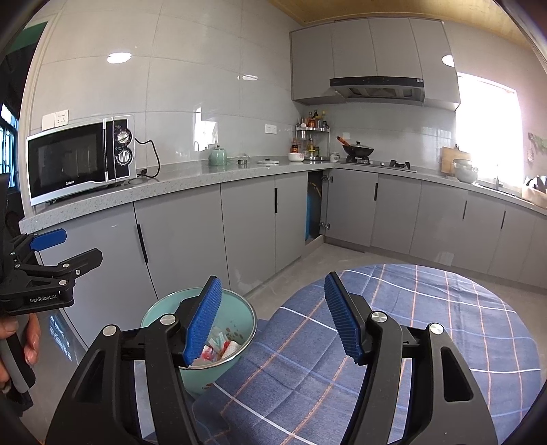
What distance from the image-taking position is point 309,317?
32.7 cm

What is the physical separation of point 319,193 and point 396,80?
1.320 meters

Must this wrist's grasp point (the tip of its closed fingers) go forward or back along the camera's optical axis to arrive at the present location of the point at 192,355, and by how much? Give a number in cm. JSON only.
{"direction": "back", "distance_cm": 6.3}

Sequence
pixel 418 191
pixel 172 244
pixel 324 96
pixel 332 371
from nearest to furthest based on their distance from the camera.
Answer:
1. pixel 332 371
2. pixel 172 244
3. pixel 418 191
4. pixel 324 96

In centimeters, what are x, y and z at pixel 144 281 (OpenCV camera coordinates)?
(-47.9, 21.8, 68.4)

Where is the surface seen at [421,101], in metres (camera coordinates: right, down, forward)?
(1.481, -1.202, 1.400)

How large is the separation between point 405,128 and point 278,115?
1.346 m

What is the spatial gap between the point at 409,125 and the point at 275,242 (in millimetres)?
1830

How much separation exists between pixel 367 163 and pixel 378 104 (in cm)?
74.5

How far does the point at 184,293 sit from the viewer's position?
0.423 metres

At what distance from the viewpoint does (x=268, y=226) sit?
1244mm

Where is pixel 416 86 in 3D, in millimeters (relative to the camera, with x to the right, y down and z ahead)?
(1217, -1144, 1146)

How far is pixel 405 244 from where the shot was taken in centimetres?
154.6

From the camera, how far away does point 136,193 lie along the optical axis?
1.930ft

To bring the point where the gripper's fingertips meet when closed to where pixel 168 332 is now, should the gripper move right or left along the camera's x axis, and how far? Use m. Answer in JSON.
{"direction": "left", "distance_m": 0.040}

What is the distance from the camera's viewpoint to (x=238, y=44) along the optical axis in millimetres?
1321

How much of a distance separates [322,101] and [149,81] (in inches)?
71.40

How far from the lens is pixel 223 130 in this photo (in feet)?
4.912

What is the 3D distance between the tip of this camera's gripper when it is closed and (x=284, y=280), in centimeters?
138.8

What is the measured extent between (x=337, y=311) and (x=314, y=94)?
232.0 cm

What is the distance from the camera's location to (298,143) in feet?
7.301

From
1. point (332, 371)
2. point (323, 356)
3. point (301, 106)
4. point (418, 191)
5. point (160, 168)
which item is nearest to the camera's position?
point (332, 371)

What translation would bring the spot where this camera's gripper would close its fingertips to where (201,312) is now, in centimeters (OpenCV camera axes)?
(-3.2, 0.3, -4.2)

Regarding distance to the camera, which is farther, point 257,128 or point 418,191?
point 257,128

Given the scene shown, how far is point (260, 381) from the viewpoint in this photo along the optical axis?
0.209m

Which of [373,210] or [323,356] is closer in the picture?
[323,356]

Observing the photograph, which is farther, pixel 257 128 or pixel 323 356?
pixel 257 128
